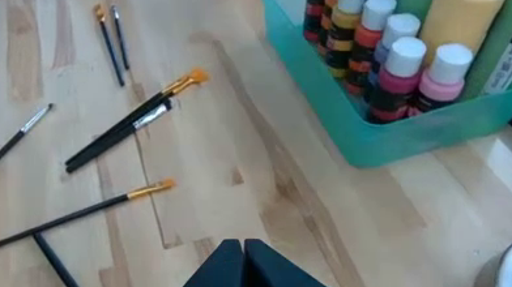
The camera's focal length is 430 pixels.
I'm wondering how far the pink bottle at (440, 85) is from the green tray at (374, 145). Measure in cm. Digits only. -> 6.9
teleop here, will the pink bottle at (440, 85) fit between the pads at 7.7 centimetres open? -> Yes.
